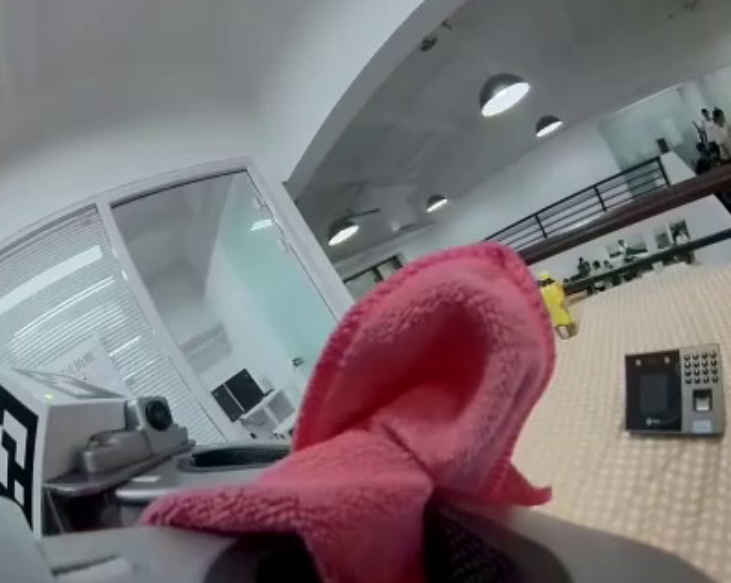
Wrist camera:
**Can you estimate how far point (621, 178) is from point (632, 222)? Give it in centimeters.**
680.9 centimeters.

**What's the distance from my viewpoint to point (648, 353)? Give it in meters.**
0.338 meters.

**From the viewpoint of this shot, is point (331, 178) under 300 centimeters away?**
No.

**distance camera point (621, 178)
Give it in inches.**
195.6 inches.

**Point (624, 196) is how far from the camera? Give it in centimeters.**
502.3 centimeters.

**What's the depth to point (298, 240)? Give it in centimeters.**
206.6 centimeters.

